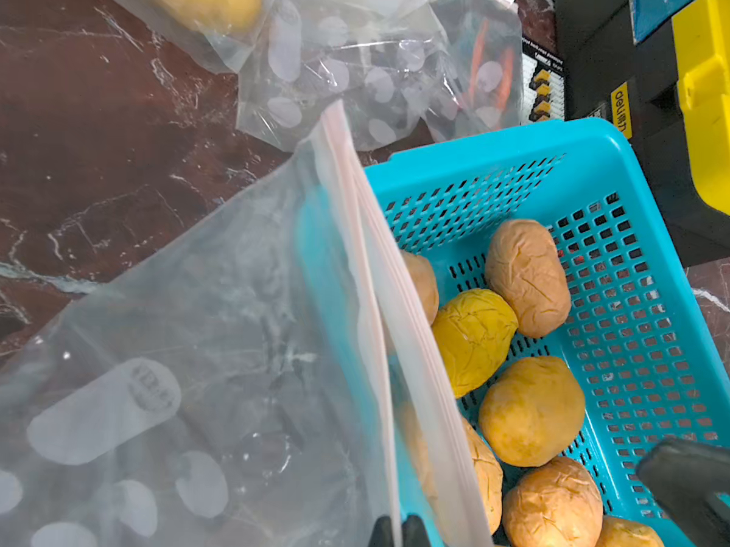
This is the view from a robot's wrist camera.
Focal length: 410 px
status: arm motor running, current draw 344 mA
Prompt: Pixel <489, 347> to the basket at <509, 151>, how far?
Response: 118 millimetres

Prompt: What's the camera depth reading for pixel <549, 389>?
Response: 270 millimetres

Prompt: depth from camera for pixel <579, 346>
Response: 343 millimetres

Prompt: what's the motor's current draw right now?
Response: 344 mA

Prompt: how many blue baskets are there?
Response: just one

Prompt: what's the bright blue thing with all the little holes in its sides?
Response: it's a plastic basket.

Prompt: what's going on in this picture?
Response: a clear zip bag is held open next to a blue plastic basket of potato-like items on a dark red marbled surface, with more bags and a black and yellow case nearby.

